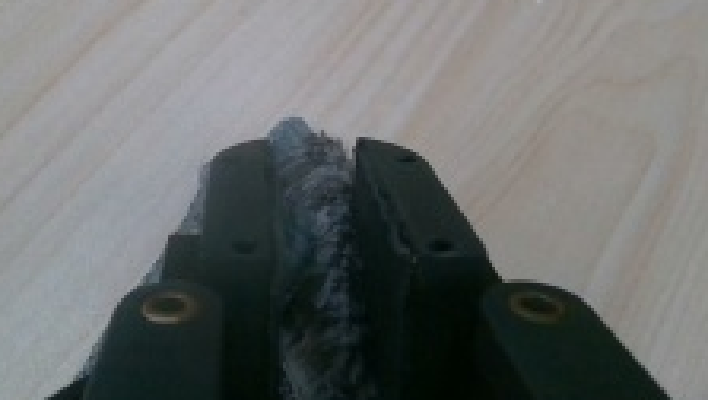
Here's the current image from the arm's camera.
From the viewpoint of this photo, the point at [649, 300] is 0.189 metres away.
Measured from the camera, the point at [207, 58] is 0.181 metres away.
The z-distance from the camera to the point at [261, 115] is 0.179 metres.
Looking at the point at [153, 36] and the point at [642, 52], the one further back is the point at [642, 52].
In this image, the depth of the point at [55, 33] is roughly 0.172 metres.
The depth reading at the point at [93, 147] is 0.166 metres.
